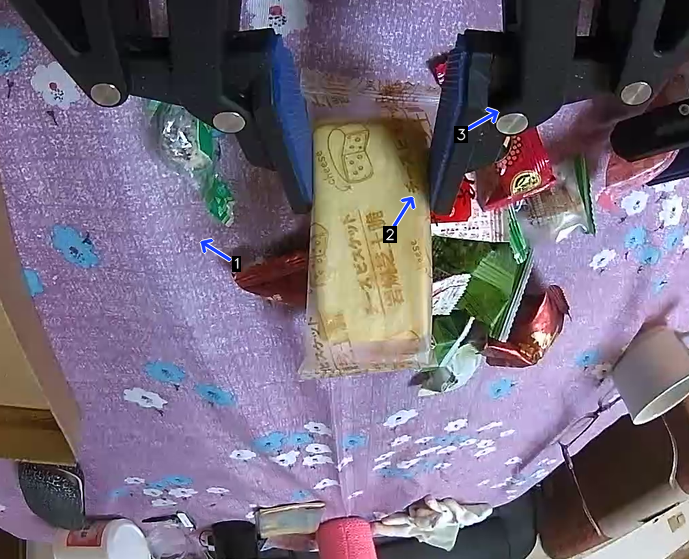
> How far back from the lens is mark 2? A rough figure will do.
12cm
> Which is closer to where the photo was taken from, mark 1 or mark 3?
mark 3
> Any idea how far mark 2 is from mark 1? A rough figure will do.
10cm
